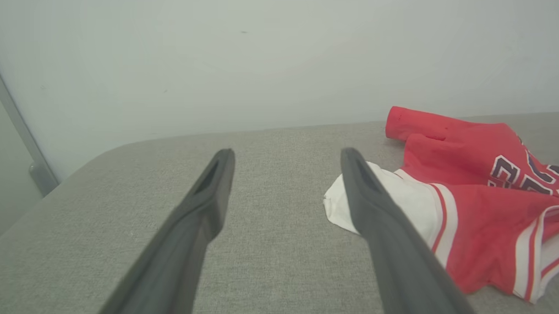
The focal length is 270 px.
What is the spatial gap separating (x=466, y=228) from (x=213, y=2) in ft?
1.94

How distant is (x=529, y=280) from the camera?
18.8 centimetres

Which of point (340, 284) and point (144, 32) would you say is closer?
point (340, 284)

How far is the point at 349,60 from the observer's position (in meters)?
0.59

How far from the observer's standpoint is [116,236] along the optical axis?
30.6cm

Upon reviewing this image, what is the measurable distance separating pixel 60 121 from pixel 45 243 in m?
0.56

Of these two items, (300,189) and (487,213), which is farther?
(300,189)

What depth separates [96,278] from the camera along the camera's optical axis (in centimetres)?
26.4

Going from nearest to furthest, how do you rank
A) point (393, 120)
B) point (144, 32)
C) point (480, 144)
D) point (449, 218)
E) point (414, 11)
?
point (449, 218) < point (480, 144) < point (393, 120) < point (414, 11) < point (144, 32)

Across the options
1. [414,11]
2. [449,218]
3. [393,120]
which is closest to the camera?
[449,218]

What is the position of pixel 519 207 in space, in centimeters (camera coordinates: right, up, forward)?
(22.0, -4.7, 22.8)

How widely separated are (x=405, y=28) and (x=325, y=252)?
529mm

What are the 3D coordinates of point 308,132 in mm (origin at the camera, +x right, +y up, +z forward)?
(51, 44, 473)

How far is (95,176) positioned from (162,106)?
0.30 meters

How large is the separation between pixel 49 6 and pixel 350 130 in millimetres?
695

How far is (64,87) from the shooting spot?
0.67m

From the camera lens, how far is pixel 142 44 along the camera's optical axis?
605 mm

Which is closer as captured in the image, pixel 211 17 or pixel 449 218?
pixel 449 218

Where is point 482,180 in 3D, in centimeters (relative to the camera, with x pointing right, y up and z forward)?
(21.8, -2.6, 27.4)

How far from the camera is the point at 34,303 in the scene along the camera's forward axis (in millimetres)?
251

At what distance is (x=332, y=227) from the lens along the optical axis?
0.27 metres

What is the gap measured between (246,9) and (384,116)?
412 mm

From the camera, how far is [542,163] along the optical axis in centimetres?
31.3
